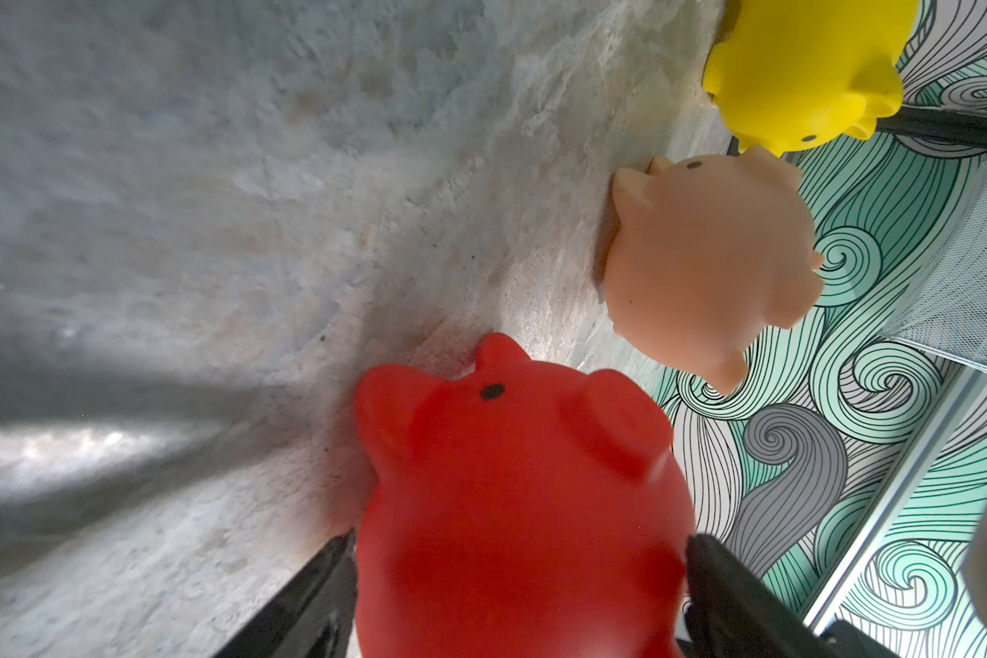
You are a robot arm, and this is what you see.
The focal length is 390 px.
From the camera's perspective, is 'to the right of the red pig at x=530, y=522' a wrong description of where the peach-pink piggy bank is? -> no
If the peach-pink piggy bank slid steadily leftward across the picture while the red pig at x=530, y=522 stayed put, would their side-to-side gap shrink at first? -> yes
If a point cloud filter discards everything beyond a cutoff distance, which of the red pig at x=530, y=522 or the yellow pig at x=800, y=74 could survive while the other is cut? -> the red pig
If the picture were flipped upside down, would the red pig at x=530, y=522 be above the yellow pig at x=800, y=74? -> yes
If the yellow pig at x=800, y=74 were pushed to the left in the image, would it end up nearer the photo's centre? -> yes
